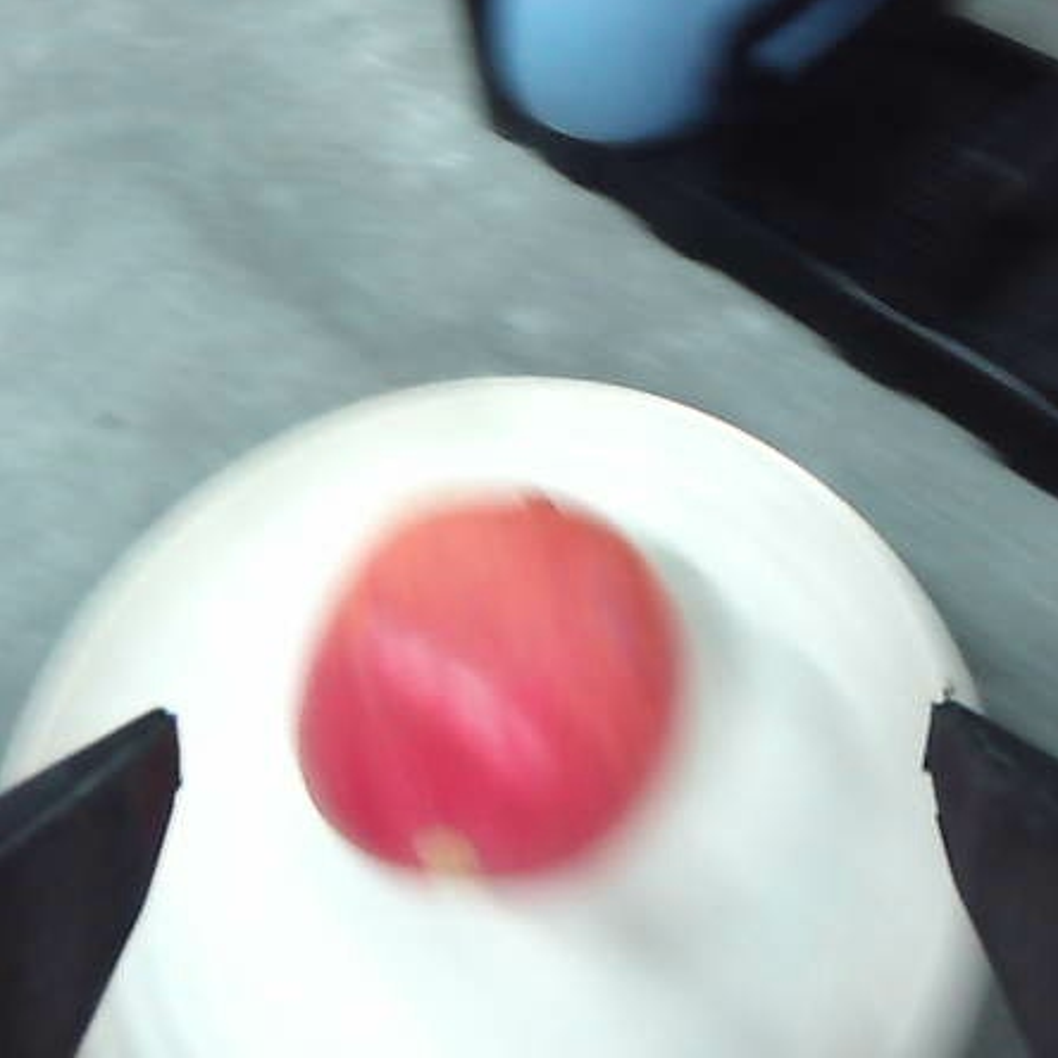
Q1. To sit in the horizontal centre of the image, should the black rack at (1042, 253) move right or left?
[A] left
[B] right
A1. A

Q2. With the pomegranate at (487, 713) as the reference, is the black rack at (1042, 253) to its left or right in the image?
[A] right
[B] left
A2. A

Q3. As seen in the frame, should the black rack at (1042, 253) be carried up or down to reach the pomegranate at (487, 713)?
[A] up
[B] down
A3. B

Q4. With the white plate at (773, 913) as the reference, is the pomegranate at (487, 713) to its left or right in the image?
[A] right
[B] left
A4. B

